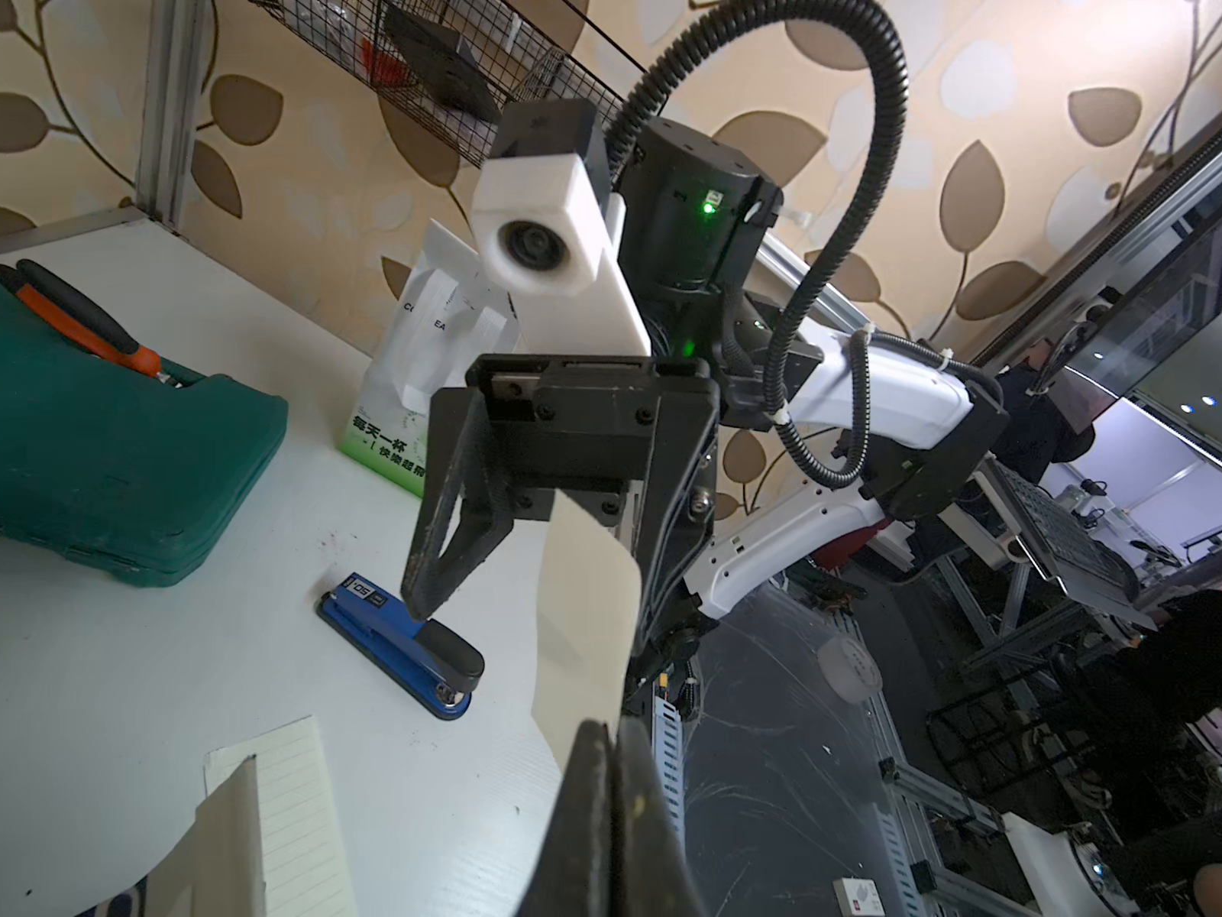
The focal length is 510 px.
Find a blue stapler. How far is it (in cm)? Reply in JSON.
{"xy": [418, 651], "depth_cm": 43.8}
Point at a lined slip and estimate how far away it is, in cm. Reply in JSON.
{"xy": [305, 870], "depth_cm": 34.1}
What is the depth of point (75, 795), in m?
0.305
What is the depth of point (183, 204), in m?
0.693
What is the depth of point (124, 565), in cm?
36.9
